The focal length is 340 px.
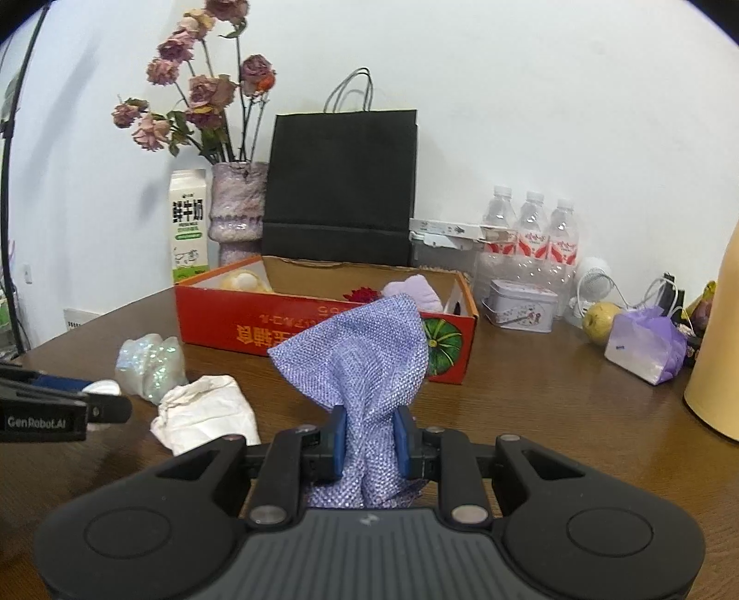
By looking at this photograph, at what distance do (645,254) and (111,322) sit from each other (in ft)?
3.249

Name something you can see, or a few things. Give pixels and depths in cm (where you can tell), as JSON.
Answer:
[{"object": "purple mesh cloth", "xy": [360, 360]}, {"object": "tin", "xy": [522, 304], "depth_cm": 49.2}, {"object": "red cardboard box", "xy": [296, 330]}]

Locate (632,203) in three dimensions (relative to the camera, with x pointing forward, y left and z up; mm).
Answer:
(505, -531, 262)

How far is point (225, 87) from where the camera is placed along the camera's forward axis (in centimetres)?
40.9

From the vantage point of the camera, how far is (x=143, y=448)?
0.196 metres

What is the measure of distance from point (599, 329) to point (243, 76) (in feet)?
2.232

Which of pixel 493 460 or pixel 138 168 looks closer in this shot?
pixel 493 460

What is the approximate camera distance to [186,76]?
573mm

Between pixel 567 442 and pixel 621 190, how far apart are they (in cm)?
56.8

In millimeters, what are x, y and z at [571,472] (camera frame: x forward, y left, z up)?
(68, -49, -34)

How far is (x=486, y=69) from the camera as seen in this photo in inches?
19.02

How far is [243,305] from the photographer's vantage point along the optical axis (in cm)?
33.2

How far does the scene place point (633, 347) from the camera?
1.189ft

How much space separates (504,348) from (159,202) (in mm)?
838

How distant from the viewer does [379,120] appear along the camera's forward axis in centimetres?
46.5

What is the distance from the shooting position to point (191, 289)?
1.106ft

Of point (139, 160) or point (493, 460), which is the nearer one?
point (493, 460)

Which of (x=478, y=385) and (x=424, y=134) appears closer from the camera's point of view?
(x=478, y=385)
